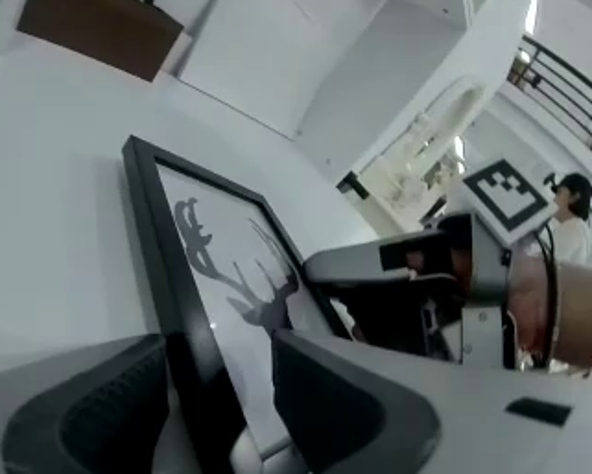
How far apart are pixel column 275, row 131 and pixel column 174, row 224 in real space, point to point? [m] Roughly is fine. Just the number.
=> 0.65
Tell me how far into the scene pixel column 174, row 224 sits, measured from the camera. [m] Roughly is fine. Just the number.
=> 0.12
how much farther is pixel column 275, row 131 compared to pixel column 292, row 342
[m] Roughly is fine. Just the number.
=> 0.62
farther from camera: pixel column 229, row 224 or pixel column 159, row 187?
=> pixel column 229, row 224
Estimate depth: pixel column 447, row 222. [m] Roughly is fine. Just the number.
=> 0.20
What's the distance to pixel column 397, row 172 from the camera position? [m] Roughly is fine. Just the number.
=> 1.40
